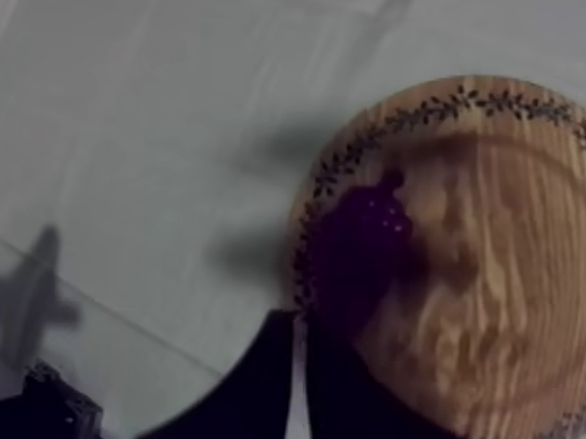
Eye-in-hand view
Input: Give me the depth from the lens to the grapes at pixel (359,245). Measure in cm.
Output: Approx. 36.1 cm
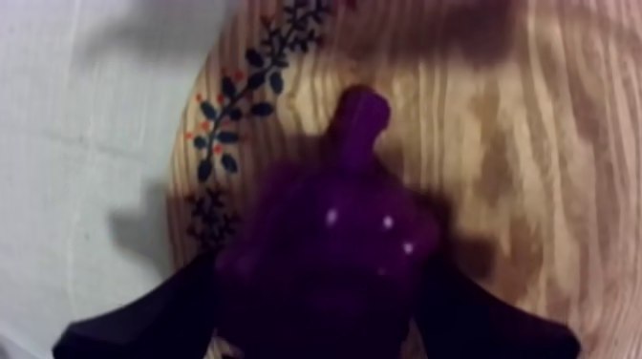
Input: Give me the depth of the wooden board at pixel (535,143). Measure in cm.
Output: Approx. 12.6 cm
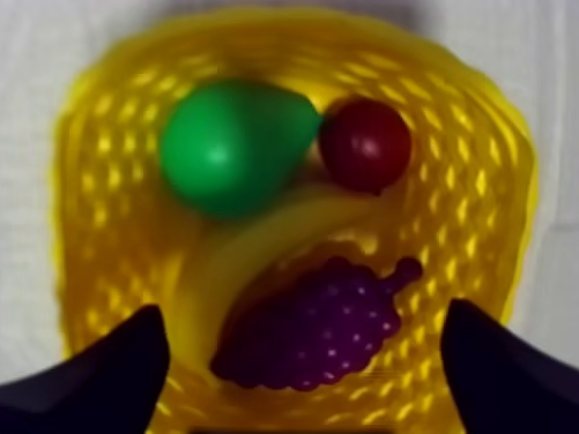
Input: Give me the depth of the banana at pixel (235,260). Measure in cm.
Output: Approx. 22.8 cm
